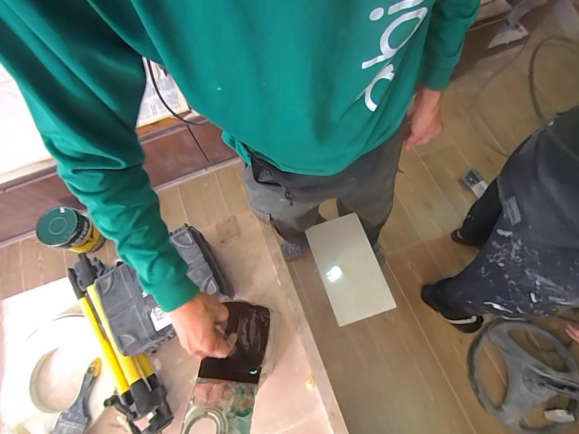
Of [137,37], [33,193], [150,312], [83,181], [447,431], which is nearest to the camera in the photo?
[137,37]

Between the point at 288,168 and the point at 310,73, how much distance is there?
0.208 m

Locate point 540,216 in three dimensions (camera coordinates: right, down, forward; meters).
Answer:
(0.438, 0.000, 0.513)

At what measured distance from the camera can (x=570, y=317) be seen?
4.088ft

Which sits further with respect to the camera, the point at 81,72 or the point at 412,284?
the point at 412,284

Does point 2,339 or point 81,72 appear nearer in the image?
point 81,72

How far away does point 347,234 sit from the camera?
104.7cm

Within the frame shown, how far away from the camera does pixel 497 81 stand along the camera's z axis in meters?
1.689

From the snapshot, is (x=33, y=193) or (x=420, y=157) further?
(x=420, y=157)

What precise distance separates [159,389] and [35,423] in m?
0.297

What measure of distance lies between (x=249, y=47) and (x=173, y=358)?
2.432 ft

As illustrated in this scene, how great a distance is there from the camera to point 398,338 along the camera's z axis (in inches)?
48.81

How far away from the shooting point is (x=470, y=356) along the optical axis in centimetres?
119.4

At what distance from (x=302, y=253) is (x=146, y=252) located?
1014 mm

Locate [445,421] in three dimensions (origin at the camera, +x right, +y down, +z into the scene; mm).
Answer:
(605, 793, 1141)

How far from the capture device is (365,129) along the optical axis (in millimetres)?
440

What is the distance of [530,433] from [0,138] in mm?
2401

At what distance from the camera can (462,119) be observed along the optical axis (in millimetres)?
1596

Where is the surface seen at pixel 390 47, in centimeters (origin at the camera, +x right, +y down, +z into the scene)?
(10.6, -17.8, 30.8)

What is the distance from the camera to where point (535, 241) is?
0.549 meters

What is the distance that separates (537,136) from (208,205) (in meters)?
1.278

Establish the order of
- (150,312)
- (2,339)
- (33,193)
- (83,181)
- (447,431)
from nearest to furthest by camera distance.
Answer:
(83,181)
(150,312)
(2,339)
(447,431)
(33,193)

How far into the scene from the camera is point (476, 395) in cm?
114.4
